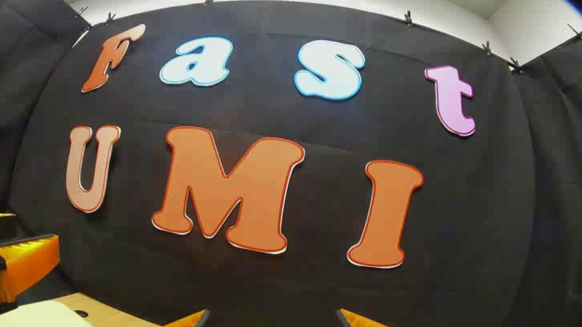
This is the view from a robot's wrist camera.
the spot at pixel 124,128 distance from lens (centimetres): 63
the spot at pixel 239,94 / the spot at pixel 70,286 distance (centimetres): 94
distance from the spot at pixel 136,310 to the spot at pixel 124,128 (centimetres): 64
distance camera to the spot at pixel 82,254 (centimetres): 57
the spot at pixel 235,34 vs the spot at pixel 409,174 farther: spot at pixel 235,34
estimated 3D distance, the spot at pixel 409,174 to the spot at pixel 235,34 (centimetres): 66
